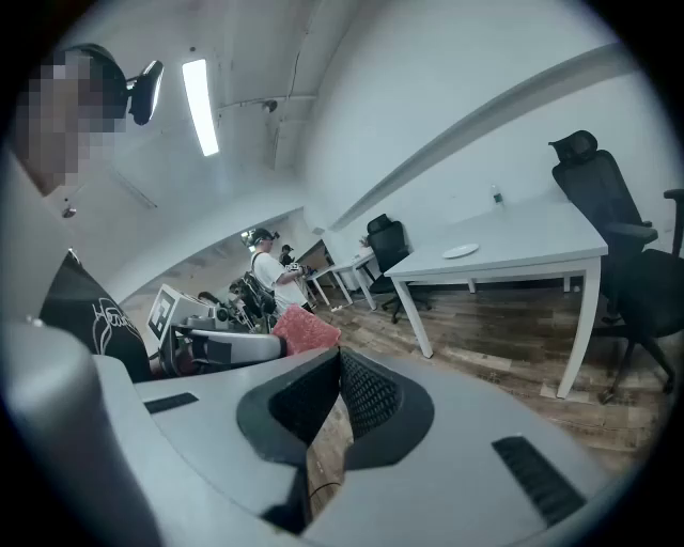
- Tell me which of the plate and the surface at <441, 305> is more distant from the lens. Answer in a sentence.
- It's the surface at <441, 305>.
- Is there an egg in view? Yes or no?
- no
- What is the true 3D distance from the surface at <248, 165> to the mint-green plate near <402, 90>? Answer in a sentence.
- This photo doesn't show any mint-green plate.
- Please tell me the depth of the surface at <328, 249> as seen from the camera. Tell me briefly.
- 355 centimetres, roughly.
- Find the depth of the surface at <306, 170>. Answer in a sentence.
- The camera is 272 centimetres from the surface at <306, 170>.
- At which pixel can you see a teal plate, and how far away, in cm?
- There isn't a teal plate in this view.
